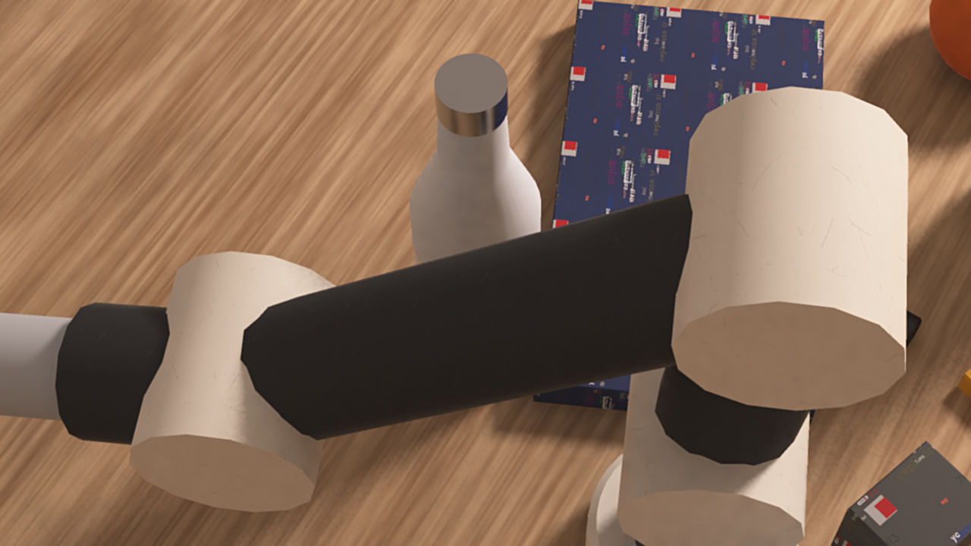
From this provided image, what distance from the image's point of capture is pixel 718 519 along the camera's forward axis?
676mm

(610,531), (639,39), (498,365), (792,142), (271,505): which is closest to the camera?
(792,142)

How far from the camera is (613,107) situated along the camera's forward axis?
3.048 feet

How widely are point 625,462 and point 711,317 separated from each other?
0.173 m

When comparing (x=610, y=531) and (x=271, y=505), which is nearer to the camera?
(x=271, y=505)

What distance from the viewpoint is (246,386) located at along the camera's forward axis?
2.150ft

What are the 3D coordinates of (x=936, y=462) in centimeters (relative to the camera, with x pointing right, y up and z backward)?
(17.6, -7.4, -65.3)

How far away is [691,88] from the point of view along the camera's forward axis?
3.067 feet

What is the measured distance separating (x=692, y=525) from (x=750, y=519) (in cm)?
2.6

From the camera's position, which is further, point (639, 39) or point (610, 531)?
point (639, 39)

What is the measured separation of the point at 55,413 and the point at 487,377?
20.4 cm

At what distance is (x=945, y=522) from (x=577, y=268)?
0.600ft

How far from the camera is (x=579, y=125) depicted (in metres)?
0.923

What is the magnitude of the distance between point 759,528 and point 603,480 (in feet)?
0.460

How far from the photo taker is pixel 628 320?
574mm

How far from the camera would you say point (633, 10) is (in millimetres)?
963

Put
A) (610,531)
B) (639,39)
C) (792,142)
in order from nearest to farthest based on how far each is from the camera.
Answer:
(792,142)
(610,531)
(639,39)

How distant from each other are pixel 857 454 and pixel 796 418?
0.229 metres

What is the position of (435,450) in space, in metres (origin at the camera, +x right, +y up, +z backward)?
(-0.025, -0.090, -0.852)

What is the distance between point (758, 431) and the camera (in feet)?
2.070

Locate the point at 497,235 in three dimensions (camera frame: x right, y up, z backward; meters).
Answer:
(0.005, 0.017, -0.740)

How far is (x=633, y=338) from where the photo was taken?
1.892 ft

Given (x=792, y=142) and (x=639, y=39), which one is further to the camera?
(x=639, y=39)
